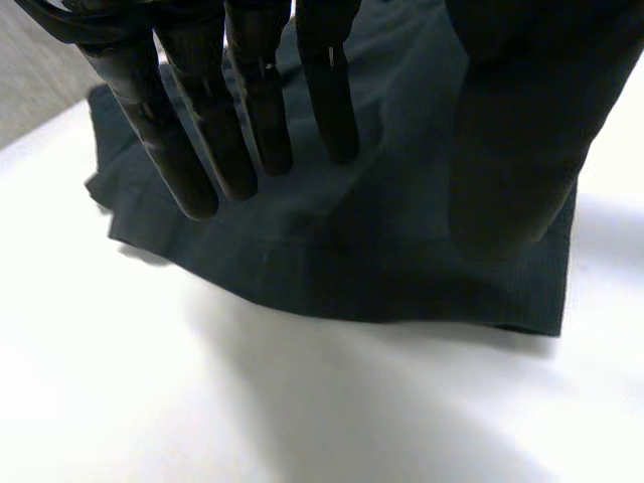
The range offset of the point at (56, 244) beyond the point at (252, 441) is 14.5 centimetres.
The camera's distance to the point at (35, 74) comes out to 64.3 centimetres.
The point at (157, 359) and the point at (281, 410) differ in depth, and the closer of them is the point at (281, 410).
By my estimate, the point at (36, 288) is 28.3 centimetres from the camera.
The camera's distance to the point at (156, 361) comes out to 21.3 centimetres.
The distance of the point at (36, 288) from the point at (156, 361) is about 14.0 centimetres.
Between the point at (157, 359) and the point at (56, 244), the distance is 17.6 centimetres.
Taking depth into account, the point at (252, 441) and the point at (35, 74) are 74.0 centimetres apart.
